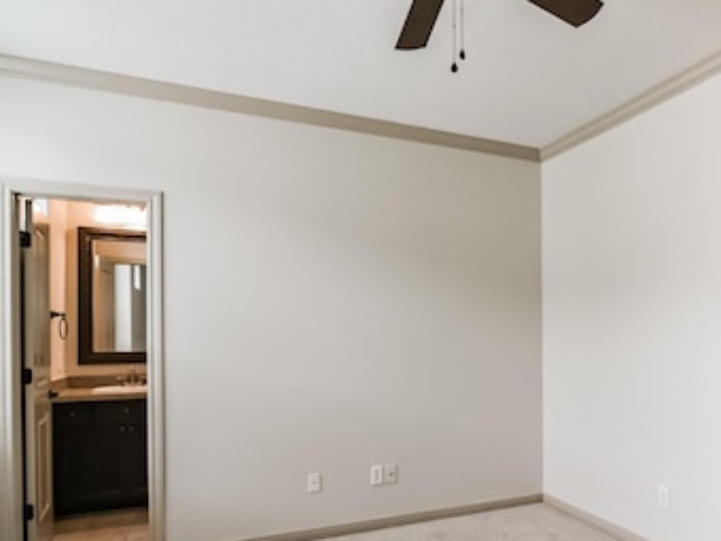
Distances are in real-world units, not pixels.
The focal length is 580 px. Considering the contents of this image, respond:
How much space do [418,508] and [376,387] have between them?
34.4 inches

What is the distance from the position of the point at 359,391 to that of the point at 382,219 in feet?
3.69

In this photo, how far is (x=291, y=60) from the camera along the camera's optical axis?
3.14 metres

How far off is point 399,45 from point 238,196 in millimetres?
1623

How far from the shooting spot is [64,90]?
11.2 feet

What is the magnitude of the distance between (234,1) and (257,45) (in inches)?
14.3

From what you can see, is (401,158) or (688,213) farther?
(401,158)

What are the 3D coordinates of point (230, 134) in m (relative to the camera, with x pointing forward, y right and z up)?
(3.63, -0.72, 0.76)

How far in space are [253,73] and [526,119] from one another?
1.68 metres

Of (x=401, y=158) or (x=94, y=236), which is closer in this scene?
(x=401, y=158)

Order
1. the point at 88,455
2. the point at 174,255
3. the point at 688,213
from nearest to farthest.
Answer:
1. the point at 688,213
2. the point at 174,255
3. the point at 88,455

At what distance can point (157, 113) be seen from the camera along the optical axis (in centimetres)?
353

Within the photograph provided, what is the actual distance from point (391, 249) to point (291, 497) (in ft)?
5.49

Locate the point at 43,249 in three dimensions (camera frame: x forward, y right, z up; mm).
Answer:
(3770, -1807, 92)

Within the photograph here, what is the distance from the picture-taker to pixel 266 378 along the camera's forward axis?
351 centimetres

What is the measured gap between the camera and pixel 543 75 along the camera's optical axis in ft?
10.2

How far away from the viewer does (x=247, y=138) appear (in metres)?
3.65

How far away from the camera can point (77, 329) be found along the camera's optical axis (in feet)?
15.4

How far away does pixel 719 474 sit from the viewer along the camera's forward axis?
253 cm

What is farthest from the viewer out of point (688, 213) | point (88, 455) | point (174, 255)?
point (88, 455)

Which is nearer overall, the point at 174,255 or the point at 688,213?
the point at 688,213

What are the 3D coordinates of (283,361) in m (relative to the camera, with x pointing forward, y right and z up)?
(3.56, -0.44, -0.57)

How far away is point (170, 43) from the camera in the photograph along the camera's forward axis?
3.06 meters
